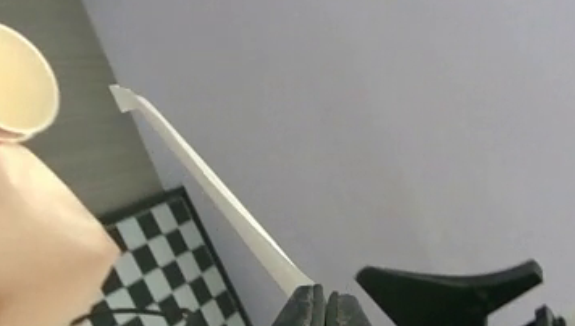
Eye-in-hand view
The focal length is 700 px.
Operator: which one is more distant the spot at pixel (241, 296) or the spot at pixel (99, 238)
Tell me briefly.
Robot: The spot at pixel (241, 296) is further.
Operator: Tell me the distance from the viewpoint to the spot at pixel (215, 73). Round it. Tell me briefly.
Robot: The spot at pixel (215, 73) sits about 39 in away.
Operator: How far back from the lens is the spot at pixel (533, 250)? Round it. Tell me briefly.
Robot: 32 in from the camera.
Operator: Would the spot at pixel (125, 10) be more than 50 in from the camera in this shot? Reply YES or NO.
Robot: NO
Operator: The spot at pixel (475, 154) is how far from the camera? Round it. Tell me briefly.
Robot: Maybe 33 in.
